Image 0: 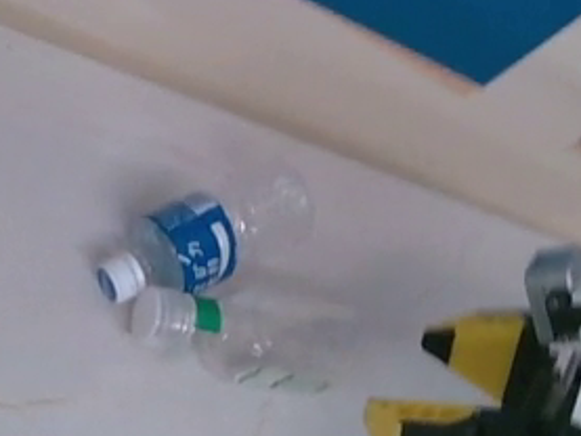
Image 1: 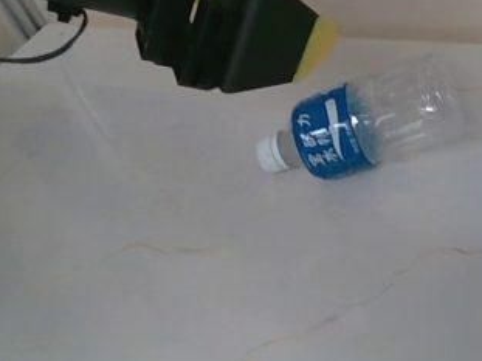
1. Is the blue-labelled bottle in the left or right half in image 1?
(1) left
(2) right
(2) right
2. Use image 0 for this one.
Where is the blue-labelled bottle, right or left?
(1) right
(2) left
(2) left
